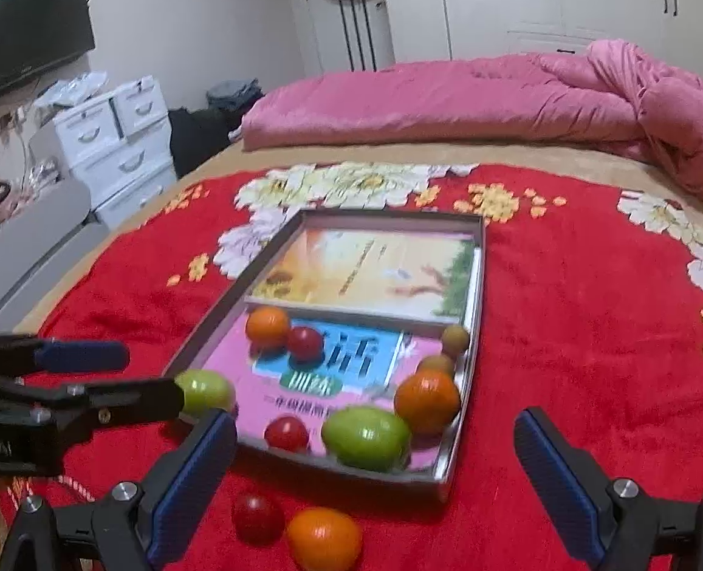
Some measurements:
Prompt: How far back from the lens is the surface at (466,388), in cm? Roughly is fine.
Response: 22 centimeters

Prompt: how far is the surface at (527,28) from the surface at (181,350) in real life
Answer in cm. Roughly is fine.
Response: 269 centimeters

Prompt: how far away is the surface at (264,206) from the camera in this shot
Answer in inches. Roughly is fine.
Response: 21 inches

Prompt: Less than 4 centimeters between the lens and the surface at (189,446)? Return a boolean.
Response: false

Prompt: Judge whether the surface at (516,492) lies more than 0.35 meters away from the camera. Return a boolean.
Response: false

